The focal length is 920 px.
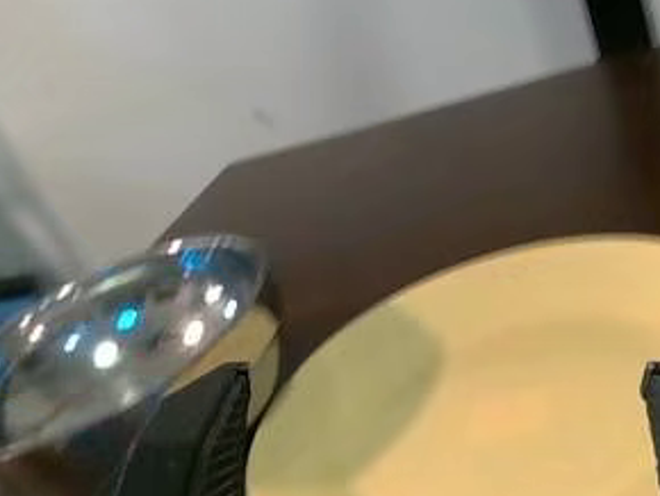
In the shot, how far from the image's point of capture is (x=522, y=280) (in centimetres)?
39.7

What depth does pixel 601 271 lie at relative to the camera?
1.232ft

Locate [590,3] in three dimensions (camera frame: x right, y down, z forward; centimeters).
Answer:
(21.9, -20.5, 77.3)

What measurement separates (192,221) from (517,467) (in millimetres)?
406

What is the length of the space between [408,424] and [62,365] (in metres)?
0.17

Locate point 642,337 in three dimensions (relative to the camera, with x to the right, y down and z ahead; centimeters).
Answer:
(11.5, 3.3, 33.5)

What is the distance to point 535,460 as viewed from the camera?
30.6 centimetres

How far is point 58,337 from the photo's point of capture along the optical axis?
0.44m

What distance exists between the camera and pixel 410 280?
1.470 ft

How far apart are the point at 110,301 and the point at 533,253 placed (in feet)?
0.66

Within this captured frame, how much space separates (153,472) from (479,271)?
1.127ft

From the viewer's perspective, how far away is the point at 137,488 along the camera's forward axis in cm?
7.7

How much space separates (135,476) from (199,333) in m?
0.35

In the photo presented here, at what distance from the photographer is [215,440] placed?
85 mm

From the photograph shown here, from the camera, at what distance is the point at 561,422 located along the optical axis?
1.042 feet

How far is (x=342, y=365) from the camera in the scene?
0.39m

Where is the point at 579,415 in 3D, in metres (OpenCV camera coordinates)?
(0.087, 0.058, 0.317)
